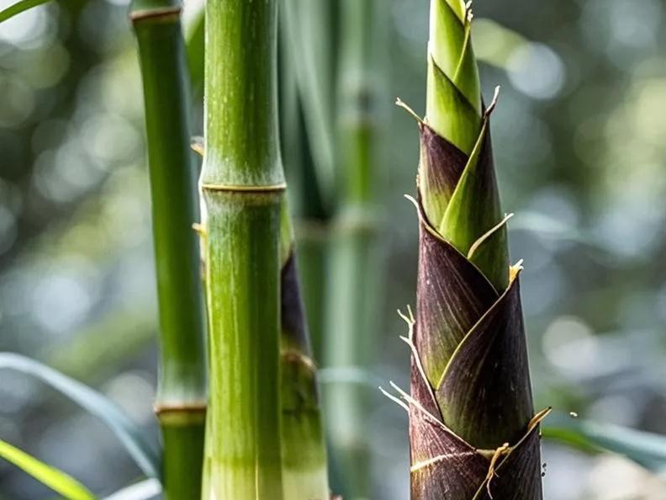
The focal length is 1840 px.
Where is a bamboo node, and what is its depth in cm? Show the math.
Pixel: (242, 188)
Edges: (199, 188), (285, 189)
Apparent span = √((285 − 199)² + (189 − 188)²) = 86 px
Real span ≈ 3.2 cm
Depth = focal length × real span ÷ apparent span = 1840 × 3.2 ÷ 86 = 68.5 cm
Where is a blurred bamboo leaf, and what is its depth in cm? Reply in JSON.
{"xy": [653, 452], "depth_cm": 81.0}
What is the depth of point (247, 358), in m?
0.697
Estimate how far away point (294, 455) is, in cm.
71.5
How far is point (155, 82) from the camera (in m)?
0.760
